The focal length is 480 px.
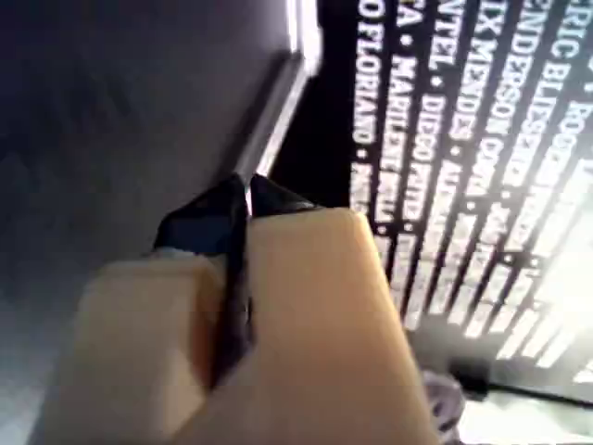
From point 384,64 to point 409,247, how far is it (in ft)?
1.20

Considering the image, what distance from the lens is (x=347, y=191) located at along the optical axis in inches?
32.09

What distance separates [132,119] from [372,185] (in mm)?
526

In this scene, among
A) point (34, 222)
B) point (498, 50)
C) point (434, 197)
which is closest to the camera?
point (34, 222)

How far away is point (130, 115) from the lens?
30.9 cm

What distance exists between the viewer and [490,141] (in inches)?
25.53

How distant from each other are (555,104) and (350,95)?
0.839 ft

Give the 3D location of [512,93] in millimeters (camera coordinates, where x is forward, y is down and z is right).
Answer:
(585, -180, 255)

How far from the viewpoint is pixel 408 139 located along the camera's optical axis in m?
0.69

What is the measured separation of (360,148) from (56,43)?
1.752 ft

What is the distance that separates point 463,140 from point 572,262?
0.29 meters

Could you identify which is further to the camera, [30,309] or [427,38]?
[427,38]

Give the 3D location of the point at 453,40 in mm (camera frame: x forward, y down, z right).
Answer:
(559, -233, 175)

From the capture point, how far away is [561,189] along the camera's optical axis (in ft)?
2.19

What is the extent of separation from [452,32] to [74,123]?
17.61 inches

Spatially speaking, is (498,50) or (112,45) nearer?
(112,45)

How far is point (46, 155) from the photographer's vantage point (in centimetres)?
25.5

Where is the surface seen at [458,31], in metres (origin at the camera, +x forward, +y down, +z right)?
(0.549, -0.239, 0.177)

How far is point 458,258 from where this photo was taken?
0.86 meters

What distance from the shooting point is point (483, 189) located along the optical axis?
0.72 metres

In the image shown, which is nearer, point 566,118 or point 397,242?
point 566,118

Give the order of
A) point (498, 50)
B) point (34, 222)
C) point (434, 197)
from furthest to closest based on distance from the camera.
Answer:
point (434, 197) > point (498, 50) > point (34, 222)

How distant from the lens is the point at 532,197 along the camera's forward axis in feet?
2.28
